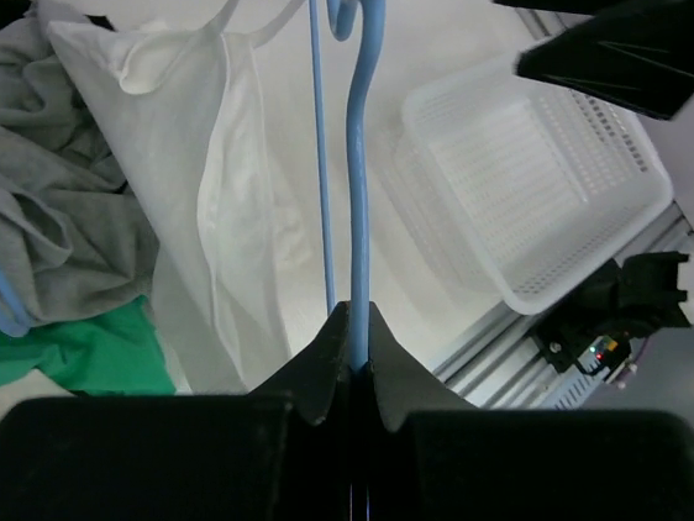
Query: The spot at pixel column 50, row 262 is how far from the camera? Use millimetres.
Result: Approximately 305 mm.
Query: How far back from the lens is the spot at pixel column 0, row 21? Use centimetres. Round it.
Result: 45 cm, roughly.
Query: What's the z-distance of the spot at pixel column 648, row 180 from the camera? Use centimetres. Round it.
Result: About 64 cm.
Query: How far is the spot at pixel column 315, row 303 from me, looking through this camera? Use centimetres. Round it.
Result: I'd estimate 51 cm.
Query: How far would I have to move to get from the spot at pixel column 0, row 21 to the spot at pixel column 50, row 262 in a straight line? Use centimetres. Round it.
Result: Straight line: 30 cm.
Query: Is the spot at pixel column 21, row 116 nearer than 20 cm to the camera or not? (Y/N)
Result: N.
